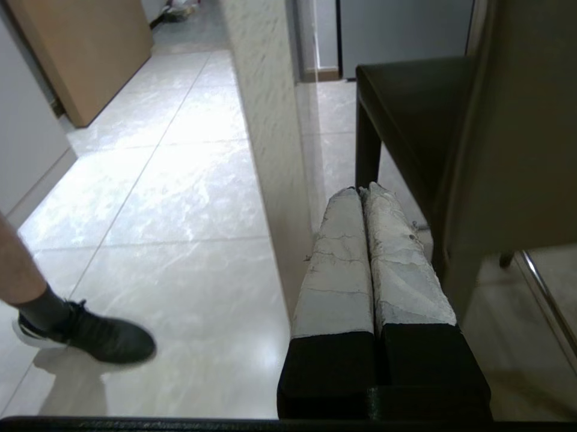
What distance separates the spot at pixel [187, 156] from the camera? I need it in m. Somewhere near 1.60 meters.
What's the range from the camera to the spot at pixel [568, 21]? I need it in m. I'd estimate 0.20 meters.
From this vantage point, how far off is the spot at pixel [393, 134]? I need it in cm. Maybe 49 centimeters.
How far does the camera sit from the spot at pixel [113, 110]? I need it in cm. Roughly 201 centimeters from the viewpoint.
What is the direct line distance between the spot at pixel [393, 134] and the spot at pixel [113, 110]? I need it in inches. Best guess: 73 inches.
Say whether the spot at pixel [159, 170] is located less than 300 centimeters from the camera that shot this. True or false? True.
